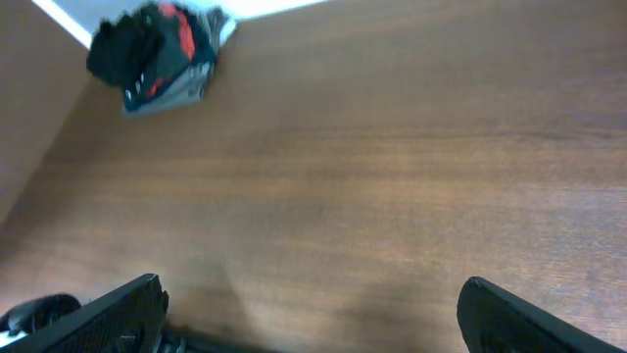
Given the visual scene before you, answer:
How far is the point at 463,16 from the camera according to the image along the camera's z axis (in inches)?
22.70

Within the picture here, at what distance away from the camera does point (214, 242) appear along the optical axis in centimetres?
54.0

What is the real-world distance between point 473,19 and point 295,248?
1.668 ft

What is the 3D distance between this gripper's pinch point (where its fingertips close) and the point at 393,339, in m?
0.342

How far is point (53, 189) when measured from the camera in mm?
791

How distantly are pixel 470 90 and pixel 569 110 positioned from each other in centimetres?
13.1

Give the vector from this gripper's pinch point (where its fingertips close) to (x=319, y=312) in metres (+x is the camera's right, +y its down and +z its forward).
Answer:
(0.012, 0.148, 0.329)

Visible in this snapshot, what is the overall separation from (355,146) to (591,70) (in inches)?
13.74

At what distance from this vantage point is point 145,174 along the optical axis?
0.689 meters

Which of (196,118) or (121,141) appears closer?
(196,118)

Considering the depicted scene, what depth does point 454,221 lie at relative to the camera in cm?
41.8

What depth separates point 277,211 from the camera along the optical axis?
52.2 cm

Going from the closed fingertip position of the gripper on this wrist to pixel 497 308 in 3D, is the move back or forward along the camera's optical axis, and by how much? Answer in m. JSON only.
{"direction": "back", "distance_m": 0.018}

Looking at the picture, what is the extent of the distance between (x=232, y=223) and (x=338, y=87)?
0.316 metres

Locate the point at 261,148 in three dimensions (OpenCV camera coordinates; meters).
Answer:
(-0.094, -0.051, 0.601)

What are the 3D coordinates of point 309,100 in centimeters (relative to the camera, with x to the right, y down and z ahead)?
(-0.3, -14.6, 61.7)

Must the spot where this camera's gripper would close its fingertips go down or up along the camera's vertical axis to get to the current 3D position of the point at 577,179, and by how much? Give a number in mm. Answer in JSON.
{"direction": "up", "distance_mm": 30}

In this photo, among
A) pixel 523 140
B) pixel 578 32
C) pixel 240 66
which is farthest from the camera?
pixel 240 66

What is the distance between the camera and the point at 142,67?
72.2cm

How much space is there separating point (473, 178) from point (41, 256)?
34.12 inches

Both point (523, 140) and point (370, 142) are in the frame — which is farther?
point (370, 142)

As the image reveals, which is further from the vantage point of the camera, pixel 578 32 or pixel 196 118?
pixel 196 118

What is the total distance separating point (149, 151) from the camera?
28.43 inches

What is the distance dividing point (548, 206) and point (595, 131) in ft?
0.402

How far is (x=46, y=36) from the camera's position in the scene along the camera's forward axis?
3.015ft

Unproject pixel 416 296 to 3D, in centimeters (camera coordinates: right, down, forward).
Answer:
(13.1, 14.9, 39.2)

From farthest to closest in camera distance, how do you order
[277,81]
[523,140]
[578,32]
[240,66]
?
[240,66] → [277,81] → [578,32] → [523,140]
